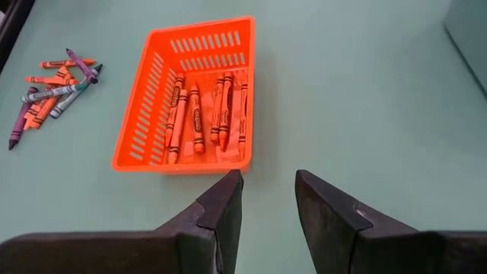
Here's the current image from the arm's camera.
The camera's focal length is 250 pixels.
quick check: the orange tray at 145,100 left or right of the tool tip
Left

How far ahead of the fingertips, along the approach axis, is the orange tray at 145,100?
14.6 cm

